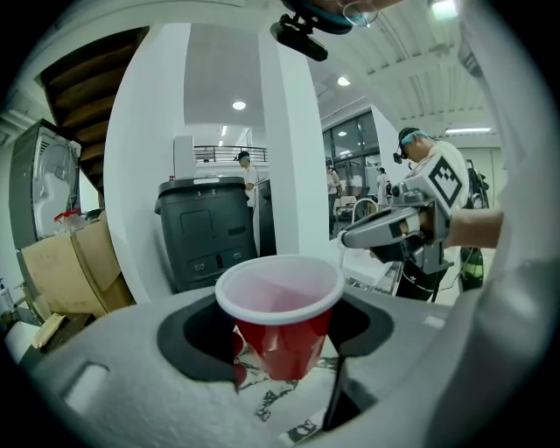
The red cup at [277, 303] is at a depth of 88 millimeters.
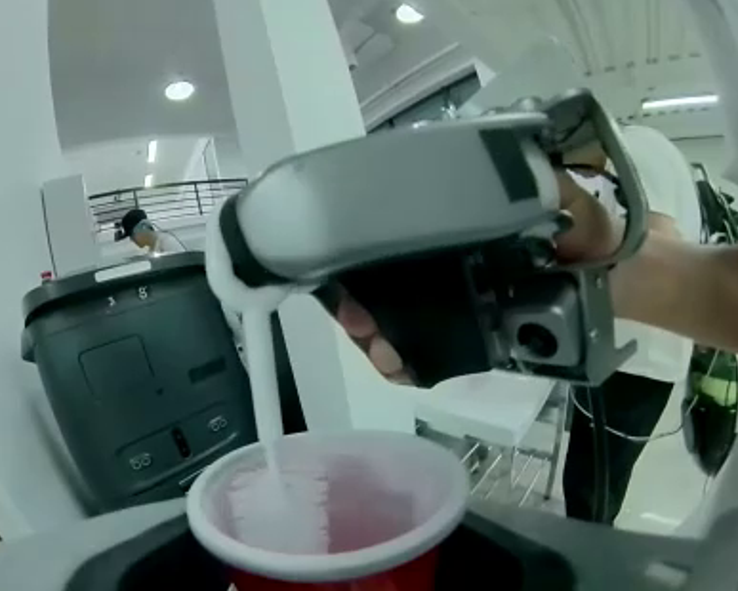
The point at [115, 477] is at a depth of 451 millimeters.
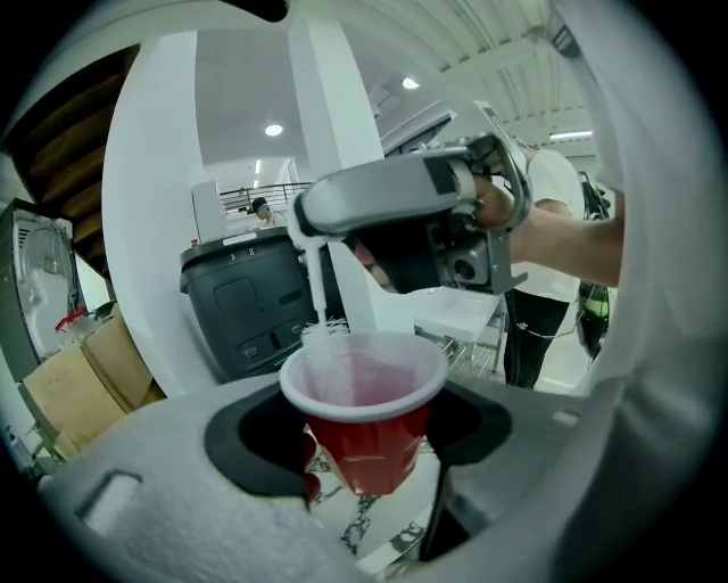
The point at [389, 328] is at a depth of 676 millimeters.
